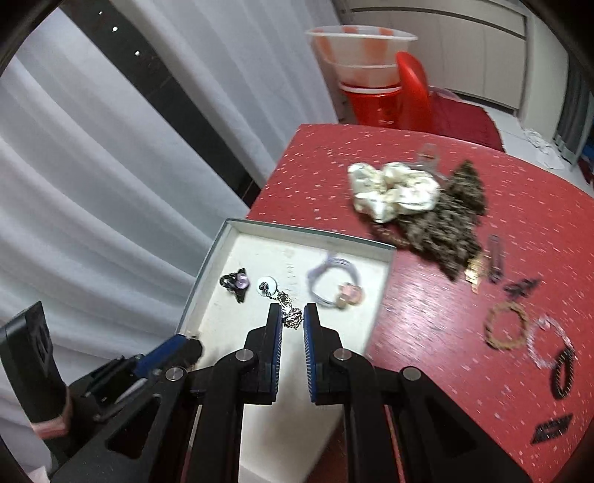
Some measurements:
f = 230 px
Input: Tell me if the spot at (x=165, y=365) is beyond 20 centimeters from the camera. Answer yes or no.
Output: No.
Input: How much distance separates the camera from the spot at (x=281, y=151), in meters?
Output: Somewhere near 0.623 meters.
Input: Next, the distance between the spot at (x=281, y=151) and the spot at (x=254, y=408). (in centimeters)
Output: The distance is about 62.7 centimeters.
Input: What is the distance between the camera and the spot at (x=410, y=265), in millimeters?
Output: Approximately 214 millimeters.
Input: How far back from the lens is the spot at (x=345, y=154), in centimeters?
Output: 31.3 centimeters.
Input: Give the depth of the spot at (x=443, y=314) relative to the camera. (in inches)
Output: The spot at (x=443, y=314) sits about 7.1 inches away.
